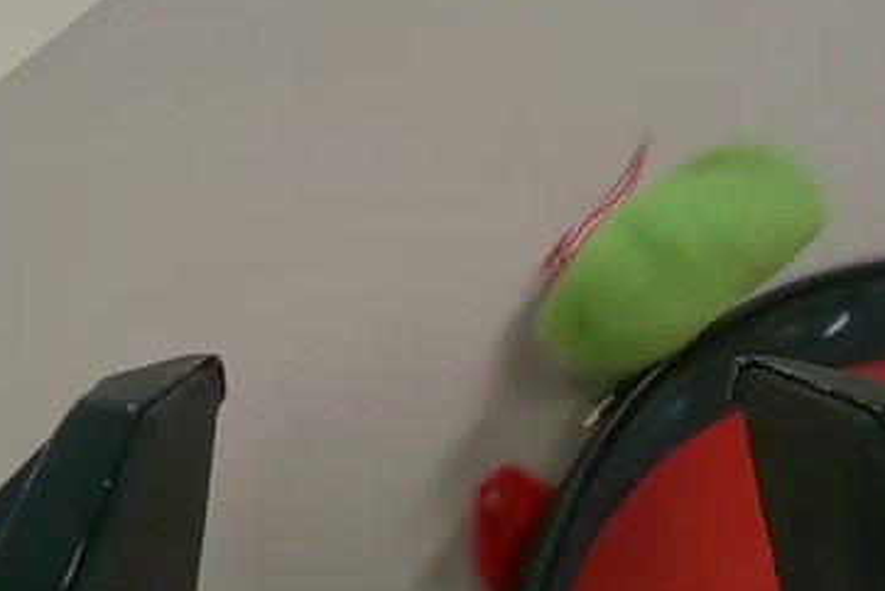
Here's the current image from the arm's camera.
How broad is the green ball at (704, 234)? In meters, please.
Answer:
About 0.03 m.
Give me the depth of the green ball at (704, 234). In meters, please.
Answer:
The camera is 0.18 m from the green ball at (704, 234).
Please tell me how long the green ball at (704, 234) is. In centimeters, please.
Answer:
close to 6 cm
